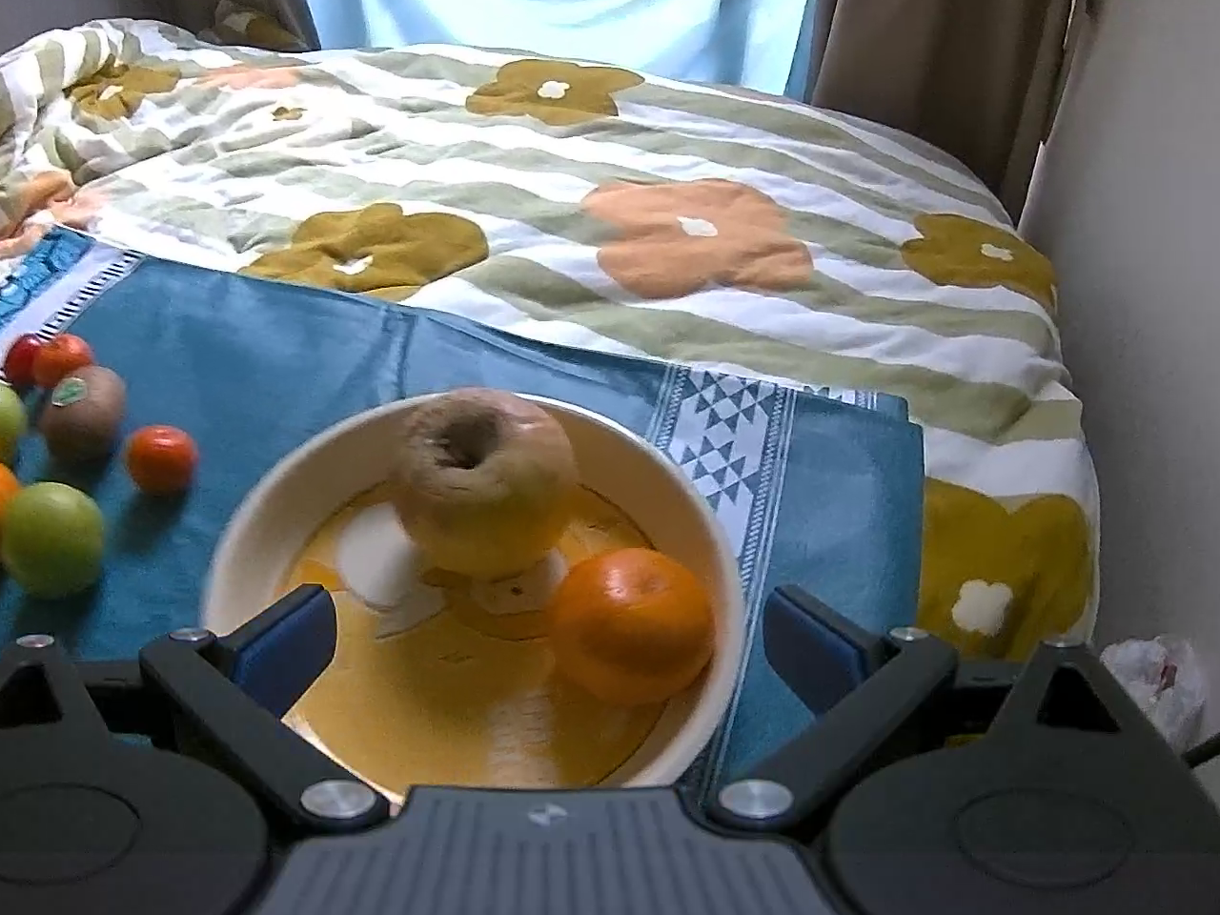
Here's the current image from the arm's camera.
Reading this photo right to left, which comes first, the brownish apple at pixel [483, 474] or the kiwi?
The brownish apple.

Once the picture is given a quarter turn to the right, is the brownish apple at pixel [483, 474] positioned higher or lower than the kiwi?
Lower.

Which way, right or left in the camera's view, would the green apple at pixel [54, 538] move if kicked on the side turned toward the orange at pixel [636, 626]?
Left.

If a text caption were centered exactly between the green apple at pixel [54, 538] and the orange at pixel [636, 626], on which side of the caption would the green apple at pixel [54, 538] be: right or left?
Left.

